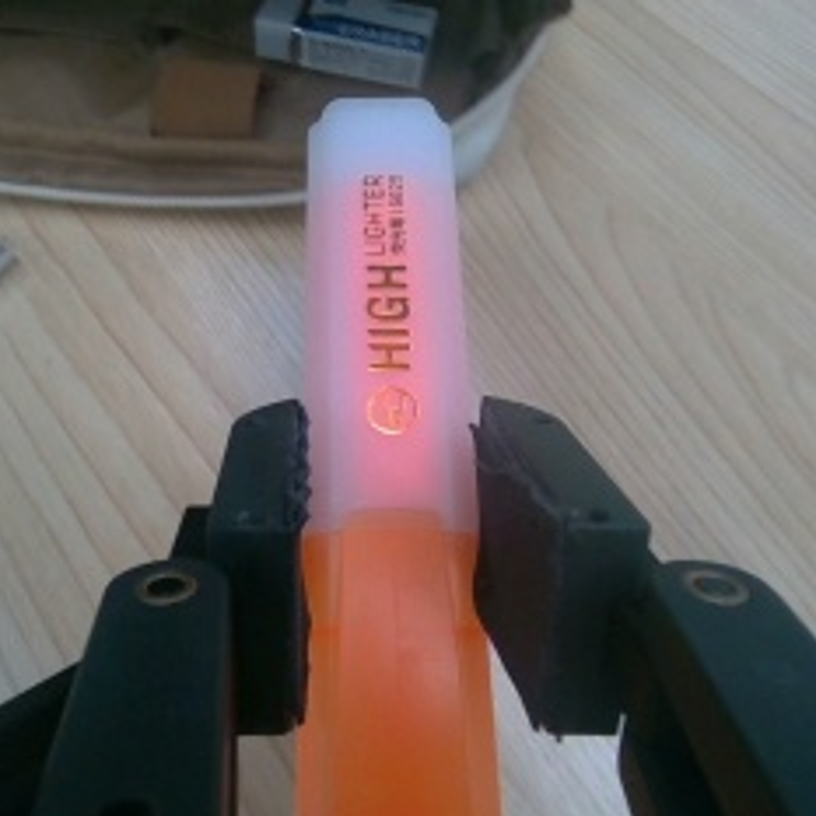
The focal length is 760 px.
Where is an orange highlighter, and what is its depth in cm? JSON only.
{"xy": [400, 779], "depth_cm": 7.3}
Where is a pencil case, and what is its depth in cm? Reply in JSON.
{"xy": [1, 96], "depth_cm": 19.9}
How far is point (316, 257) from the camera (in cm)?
10.3
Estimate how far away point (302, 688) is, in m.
0.08
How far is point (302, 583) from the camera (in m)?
0.08
